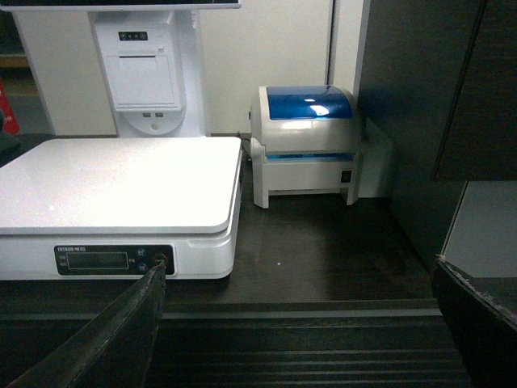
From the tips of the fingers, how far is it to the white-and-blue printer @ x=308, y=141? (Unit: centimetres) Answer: 40.1 cm
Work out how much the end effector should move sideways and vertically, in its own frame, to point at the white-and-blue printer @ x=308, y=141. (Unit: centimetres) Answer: 5.2 cm to the right, 9.6 cm down
